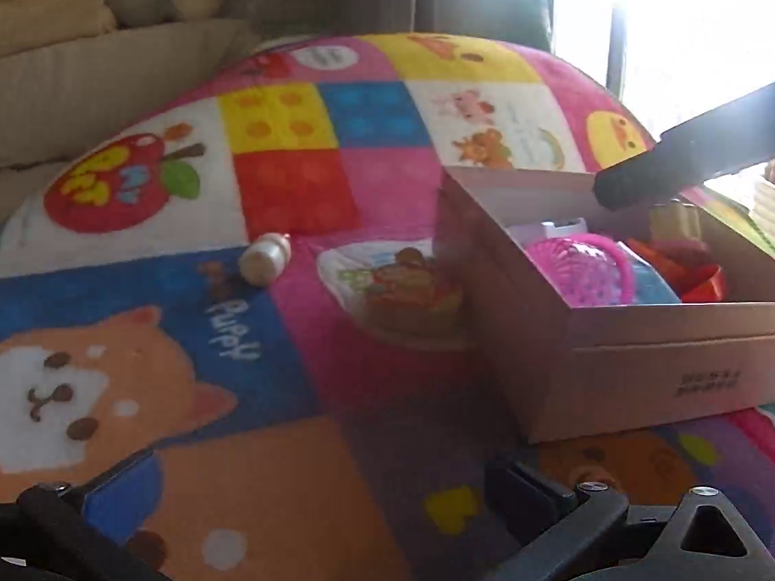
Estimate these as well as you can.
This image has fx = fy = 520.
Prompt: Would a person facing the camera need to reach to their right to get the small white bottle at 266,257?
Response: yes

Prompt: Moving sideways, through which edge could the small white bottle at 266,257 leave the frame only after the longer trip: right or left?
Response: right

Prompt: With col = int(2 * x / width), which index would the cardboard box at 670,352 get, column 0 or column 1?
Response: column 1

